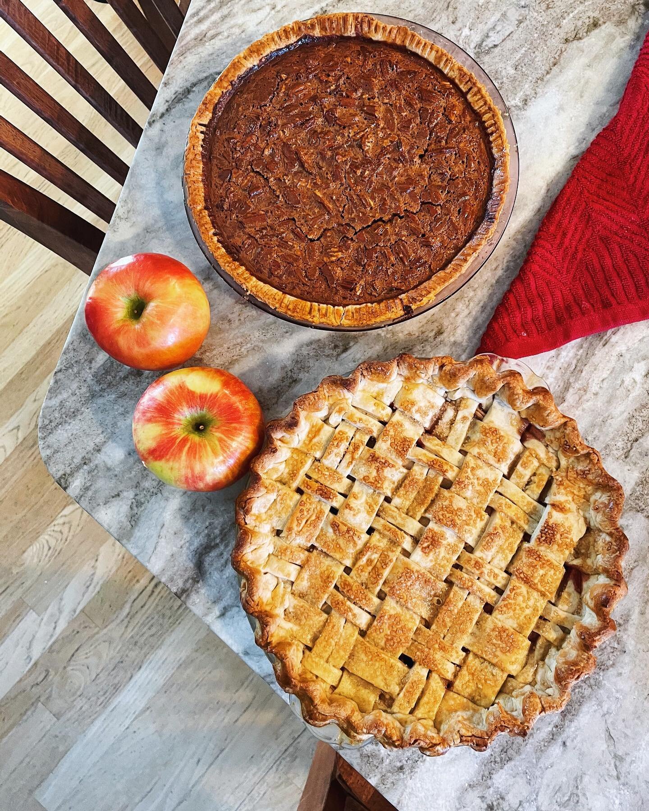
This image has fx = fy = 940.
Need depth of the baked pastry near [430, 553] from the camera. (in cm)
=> 58.8 cm.
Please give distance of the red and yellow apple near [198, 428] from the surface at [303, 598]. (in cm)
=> 12.5 cm.
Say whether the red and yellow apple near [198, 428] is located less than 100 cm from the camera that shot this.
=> Yes.
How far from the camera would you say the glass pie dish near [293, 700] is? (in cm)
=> 59.8 cm.
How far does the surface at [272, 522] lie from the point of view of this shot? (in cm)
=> 59.5 cm.
